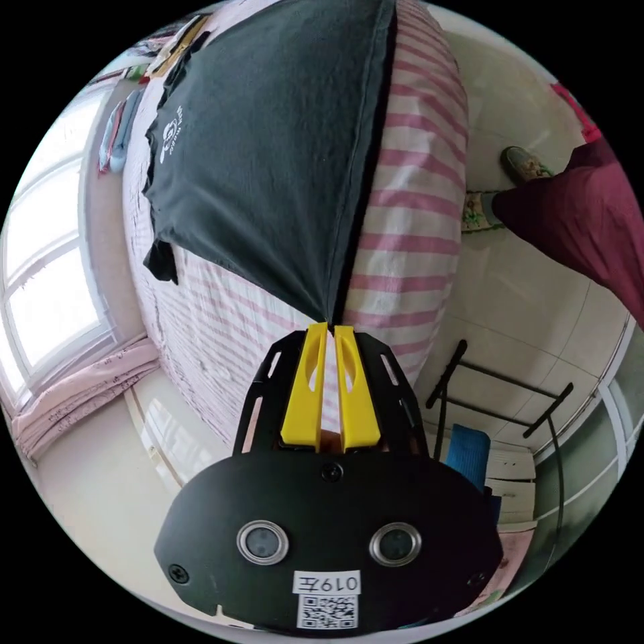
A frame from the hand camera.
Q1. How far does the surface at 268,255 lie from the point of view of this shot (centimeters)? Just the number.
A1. 21.8

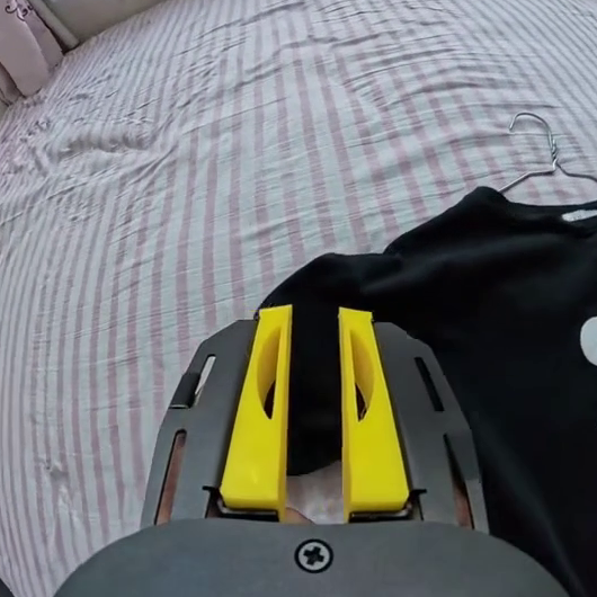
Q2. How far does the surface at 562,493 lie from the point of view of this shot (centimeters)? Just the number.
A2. 21.2

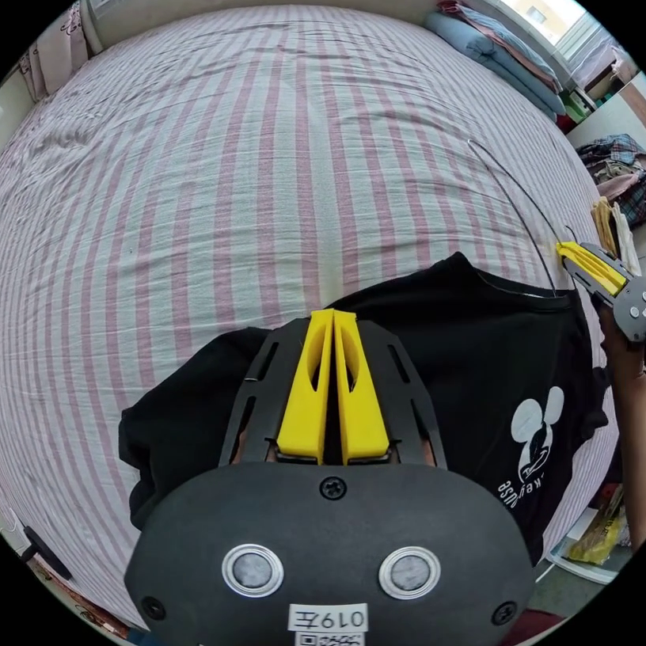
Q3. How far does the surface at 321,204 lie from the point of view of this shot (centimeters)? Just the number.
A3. 19.4

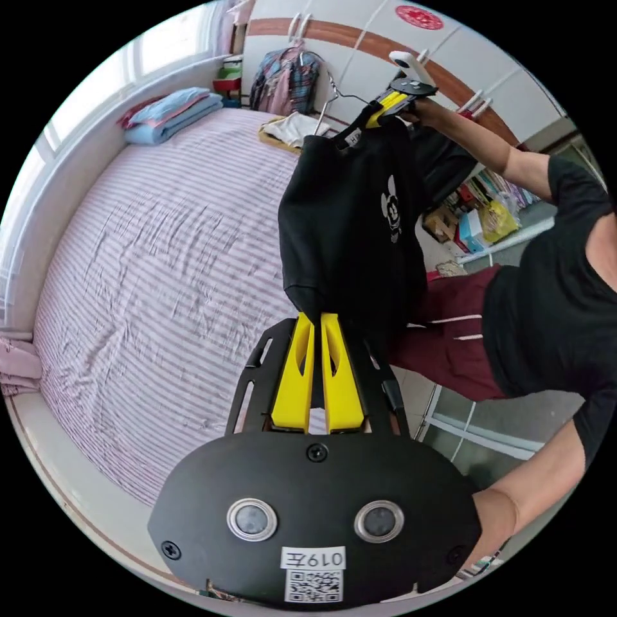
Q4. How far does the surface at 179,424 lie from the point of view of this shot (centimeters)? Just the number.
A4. 56.6

